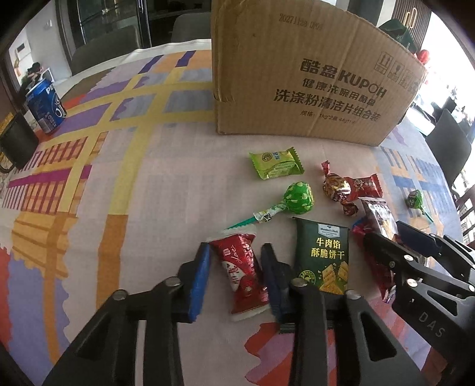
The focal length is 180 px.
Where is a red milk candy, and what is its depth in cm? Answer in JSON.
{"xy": [365, 185], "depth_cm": 14.6}
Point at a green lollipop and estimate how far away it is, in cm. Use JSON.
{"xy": [298, 197], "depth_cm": 12.8}
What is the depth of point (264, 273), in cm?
10.3
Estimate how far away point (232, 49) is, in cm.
9.5
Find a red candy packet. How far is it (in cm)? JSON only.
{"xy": [245, 276], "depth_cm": 10.5}
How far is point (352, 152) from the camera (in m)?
0.185
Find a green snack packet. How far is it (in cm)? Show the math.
Pixel: (276, 163)
Endpoints: (274, 151), (278, 177)
Size in the image = sqrt((278 - 274)^2 + (177 - 151)^2) = 26 px
Physical size: about 2.3 cm
Depth = focal length * physical size / size in the image = 180 * 2.3 / 26 = 15.9 cm
